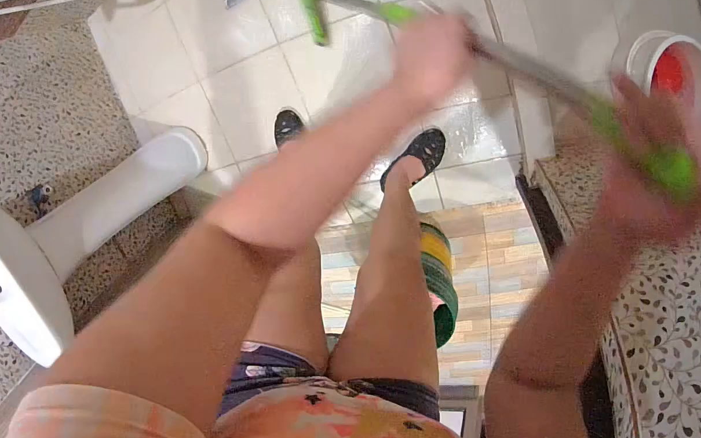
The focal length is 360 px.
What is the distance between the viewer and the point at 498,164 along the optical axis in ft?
3.133

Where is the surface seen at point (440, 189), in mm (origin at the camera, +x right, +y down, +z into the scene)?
(274, -87, 1045)

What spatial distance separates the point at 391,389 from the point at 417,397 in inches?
1.60

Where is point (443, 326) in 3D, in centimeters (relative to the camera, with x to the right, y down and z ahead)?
(27.0, 29.9, 95.3)

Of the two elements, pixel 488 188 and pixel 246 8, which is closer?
pixel 246 8

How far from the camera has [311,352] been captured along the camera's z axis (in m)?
0.503

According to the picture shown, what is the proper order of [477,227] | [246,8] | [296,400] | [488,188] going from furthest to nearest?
[477,227] > [488,188] > [246,8] > [296,400]

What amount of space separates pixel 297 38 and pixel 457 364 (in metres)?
1.435

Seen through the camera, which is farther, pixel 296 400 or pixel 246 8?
pixel 246 8

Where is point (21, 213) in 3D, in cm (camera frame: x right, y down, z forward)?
(-93.7, -1.7, 69.6)

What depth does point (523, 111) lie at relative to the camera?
2.514ft

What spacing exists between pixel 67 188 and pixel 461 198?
1.254 meters

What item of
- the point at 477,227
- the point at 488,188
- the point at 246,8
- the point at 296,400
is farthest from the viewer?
the point at 477,227

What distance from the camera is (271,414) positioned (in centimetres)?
20.6

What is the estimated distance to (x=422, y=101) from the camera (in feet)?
0.940

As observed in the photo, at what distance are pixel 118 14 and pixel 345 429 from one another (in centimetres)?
137.3

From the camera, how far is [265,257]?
0.257 meters

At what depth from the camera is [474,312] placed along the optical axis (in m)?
1.336

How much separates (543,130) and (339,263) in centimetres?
87.2

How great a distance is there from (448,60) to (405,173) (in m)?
0.671

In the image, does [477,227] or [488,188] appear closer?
[488,188]

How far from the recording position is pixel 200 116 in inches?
42.43

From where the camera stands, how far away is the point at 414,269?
61.3cm
